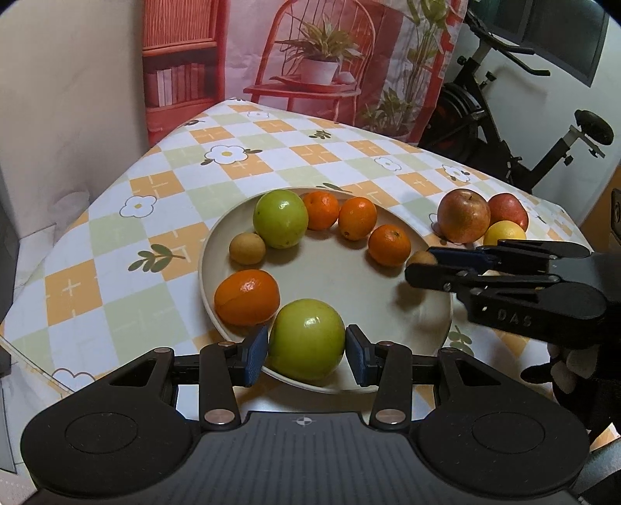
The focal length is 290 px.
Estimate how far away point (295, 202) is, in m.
0.228
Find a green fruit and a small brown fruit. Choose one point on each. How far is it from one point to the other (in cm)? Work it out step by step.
Green fruit: at (280, 218), depth ≈ 21.7 cm
Small brown fruit: at (247, 248), depth ≈ 21.4 cm
Gap in the image plane ≈ 3.4 cm
Depth gap = 21.7 − 21.4 = 0.3 cm
Straight-line distance = √(gap in the image plane² + depth gap²) = √(3.4² + 0.3²) = 3.4 cm
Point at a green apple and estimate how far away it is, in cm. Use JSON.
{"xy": [306, 343], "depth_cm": 13.6}
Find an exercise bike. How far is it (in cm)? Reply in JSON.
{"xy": [486, 118], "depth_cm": 106.0}
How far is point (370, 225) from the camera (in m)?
0.255
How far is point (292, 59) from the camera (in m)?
0.708
